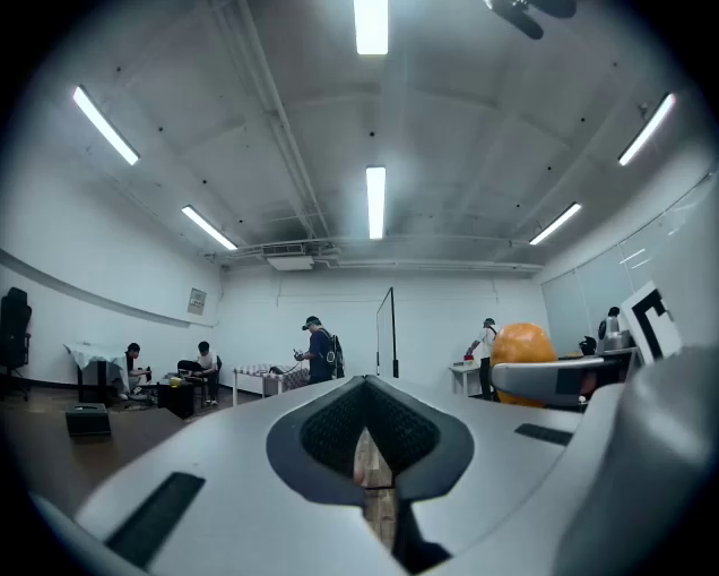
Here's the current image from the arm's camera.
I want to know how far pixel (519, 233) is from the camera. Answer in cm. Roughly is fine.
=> 363 centimeters.
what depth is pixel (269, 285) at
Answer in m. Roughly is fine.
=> 4.29 meters.
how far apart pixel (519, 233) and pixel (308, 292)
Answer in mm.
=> 6020 millimeters.
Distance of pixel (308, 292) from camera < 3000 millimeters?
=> No.
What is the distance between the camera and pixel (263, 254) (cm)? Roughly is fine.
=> 344 centimeters.
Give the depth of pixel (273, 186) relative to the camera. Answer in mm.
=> 2560 millimeters.
